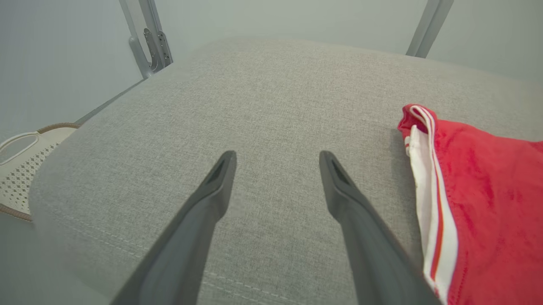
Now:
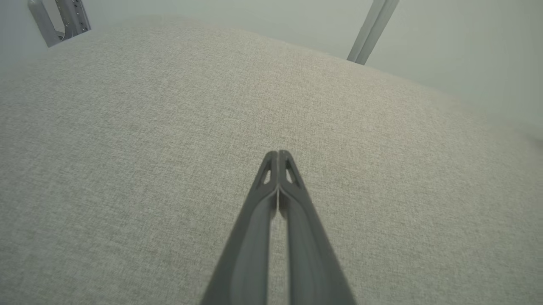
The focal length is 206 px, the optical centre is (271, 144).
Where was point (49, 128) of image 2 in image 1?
[189, 119]
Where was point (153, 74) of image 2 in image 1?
[249, 80]
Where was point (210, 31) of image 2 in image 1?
[281, 44]
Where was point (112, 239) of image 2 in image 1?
[249, 189]
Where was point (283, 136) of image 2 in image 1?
[364, 119]
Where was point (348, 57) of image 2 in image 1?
[406, 55]
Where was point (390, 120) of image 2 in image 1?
[466, 103]
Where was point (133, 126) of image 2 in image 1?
[246, 116]
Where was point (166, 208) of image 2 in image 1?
[282, 170]
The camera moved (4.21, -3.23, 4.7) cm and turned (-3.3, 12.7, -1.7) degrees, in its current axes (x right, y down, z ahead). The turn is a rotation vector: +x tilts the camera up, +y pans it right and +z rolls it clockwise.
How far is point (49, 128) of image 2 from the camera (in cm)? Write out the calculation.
Match in image 1: (189, 119)
Lens distortion: too large to triangulate
Depth by eye ≈ 16.1 cm
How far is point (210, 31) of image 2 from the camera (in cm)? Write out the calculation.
Match in image 1: (281, 44)
Lens distortion: small
Corrected for the turn = (281, 44) rotated by (3.3, -12.7, 1.7) degrees = (238, 27)
Parallax in x = 238 − 210 = 28 px
Pixels from centre = 238 − 271 = -33 px
Depth = (focal length × move right − pixels from centre × move ahead) ÷ parallax = (206 × 4.21 − (-33) × 4.7) ÷ 28 = (867.26 − (-155.1)) ÷ 28 = 1022.36 ÷ 28 = 36.5 cm
